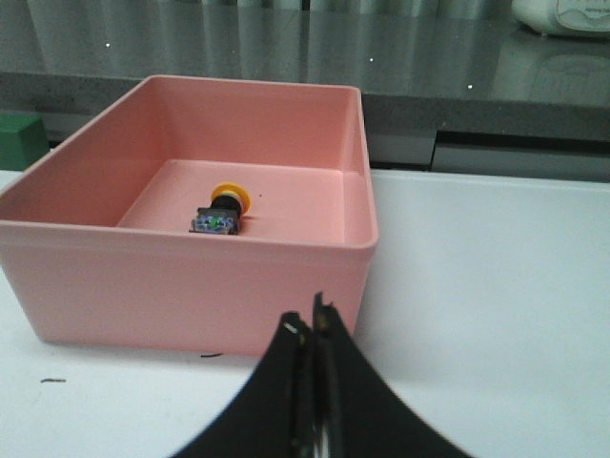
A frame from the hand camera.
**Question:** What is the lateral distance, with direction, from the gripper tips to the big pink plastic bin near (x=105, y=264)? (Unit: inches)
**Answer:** 4.8in left

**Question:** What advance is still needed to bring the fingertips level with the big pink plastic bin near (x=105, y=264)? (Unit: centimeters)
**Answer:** Around 15.4cm

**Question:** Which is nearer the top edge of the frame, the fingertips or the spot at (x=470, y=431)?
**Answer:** The fingertips

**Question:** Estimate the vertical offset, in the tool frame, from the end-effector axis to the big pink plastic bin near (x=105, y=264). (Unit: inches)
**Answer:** 2.1in down

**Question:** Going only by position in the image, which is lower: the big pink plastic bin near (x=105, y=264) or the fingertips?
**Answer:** The fingertips

